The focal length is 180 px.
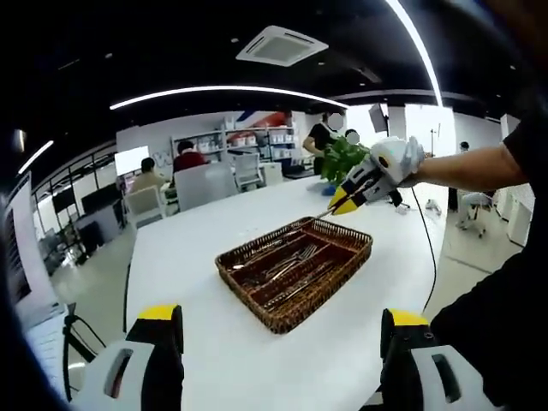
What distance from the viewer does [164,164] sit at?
149.18 inches

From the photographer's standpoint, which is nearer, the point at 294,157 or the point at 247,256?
the point at 247,256

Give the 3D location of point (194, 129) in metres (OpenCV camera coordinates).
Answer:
(-2.370, -2.424, 3.913)

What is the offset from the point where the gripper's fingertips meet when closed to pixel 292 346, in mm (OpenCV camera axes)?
(16, 159, 127)

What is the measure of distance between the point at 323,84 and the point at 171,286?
481.3 centimetres

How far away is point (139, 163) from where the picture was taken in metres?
1.991

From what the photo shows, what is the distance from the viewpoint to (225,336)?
0.273 meters

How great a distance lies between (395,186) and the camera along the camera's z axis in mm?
283

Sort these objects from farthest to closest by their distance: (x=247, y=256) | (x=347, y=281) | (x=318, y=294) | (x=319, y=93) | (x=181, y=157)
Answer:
(x=319, y=93), (x=181, y=157), (x=247, y=256), (x=347, y=281), (x=318, y=294)

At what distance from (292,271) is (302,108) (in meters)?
5.879

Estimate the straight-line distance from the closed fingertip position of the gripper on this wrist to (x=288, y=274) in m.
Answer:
0.256

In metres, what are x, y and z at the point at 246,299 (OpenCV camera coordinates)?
(-0.073, 0.148, 0.317)

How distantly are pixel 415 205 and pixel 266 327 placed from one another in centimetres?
91.5

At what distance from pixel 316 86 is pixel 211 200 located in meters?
4.186

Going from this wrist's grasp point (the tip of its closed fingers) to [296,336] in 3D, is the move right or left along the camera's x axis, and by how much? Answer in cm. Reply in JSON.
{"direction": "right", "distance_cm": 2.4}

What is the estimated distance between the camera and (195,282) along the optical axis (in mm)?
420

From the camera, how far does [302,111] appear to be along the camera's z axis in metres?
4.994

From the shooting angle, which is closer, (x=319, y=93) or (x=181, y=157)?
(x=181, y=157)

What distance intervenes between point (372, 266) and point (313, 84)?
459.9 centimetres

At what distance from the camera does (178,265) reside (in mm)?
492

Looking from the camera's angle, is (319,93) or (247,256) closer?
(247,256)

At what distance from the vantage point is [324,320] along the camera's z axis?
11.63 inches

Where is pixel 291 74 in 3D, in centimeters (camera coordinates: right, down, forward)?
(14.8, -306.1, 283.6)

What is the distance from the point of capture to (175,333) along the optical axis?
2.83 inches

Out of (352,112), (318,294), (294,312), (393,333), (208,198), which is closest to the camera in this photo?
(393,333)

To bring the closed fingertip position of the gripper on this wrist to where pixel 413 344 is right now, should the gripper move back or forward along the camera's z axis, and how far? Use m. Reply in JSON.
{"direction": "back", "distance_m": 0.070}

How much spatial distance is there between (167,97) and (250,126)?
99.43 inches
